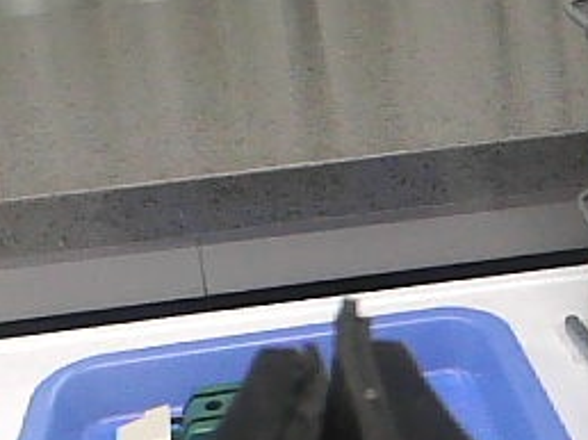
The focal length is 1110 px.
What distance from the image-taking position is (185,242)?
73.1 cm

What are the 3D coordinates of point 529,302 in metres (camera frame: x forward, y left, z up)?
(0.705, -0.149, -0.052)

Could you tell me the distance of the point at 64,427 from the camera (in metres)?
0.602

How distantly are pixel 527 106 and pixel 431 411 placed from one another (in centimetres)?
69.0

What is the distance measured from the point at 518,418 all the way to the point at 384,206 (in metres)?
0.215

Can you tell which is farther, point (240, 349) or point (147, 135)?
point (147, 135)

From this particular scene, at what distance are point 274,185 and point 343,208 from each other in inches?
1.89

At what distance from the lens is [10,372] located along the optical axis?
0.696 metres

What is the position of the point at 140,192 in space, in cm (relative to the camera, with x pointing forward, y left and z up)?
(71.1, 9.7, 1.8)

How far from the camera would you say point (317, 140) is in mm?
750

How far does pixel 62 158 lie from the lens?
773 millimetres

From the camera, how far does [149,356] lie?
63.2 centimetres

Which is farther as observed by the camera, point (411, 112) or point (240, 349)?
point (411, 112)

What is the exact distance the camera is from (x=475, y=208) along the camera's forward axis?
2.405 ft

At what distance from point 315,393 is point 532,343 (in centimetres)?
56.7

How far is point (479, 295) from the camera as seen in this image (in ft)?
2.372

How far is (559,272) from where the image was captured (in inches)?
29.07

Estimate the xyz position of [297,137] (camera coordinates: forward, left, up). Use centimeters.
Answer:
(76.0, -0.2, 5.6)

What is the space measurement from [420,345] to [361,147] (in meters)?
0.153

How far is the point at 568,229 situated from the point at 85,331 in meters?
0.326
